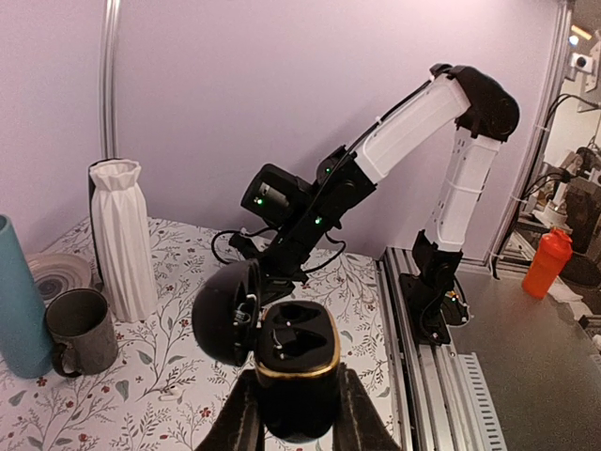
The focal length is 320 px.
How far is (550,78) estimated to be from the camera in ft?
1.690

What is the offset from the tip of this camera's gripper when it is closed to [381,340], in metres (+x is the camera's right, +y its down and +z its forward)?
(0.138, 0.144, 0.394)

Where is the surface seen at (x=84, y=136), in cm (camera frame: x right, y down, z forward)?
(-50.6, -20.0, 62.7)

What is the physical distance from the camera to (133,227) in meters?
0.384

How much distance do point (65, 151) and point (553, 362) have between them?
1106 mm

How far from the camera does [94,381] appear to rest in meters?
0.330

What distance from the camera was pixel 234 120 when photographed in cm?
67.2

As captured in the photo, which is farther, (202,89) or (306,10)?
(202,89)

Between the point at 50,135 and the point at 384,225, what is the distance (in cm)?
78.3

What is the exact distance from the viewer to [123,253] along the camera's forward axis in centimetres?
38.4

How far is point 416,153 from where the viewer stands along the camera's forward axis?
25.99 inches

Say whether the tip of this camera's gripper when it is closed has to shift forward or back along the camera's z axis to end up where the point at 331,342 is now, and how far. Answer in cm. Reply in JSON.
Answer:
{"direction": "back", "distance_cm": 1.7}

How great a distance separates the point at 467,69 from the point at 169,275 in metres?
0.586

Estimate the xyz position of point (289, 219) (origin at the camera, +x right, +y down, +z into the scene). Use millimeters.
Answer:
(-11, -2, 442)

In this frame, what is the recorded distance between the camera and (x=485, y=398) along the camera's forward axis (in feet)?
1.244

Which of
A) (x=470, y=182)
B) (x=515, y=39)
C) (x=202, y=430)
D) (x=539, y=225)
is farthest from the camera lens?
(x=539, y=225)

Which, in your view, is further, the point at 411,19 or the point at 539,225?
the point at 539,225

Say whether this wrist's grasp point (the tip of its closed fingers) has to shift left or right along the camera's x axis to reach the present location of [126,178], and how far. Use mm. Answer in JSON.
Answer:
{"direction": "left", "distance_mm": 211}

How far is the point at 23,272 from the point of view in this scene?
0.275 meters

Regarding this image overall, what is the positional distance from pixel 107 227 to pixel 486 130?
20.50 inches

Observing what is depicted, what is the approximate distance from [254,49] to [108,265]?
49.9cm

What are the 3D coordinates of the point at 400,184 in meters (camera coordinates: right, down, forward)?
(0.234, -0.083, 0.698)

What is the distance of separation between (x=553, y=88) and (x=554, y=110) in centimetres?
5.0

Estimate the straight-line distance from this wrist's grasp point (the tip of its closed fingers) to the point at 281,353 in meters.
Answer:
0.029

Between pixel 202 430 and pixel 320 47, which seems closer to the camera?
pixel 202 430

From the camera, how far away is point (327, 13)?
55.0 centimetres

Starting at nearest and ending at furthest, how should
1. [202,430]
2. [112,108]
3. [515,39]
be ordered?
[202,430] < [515,39] < [112,108]
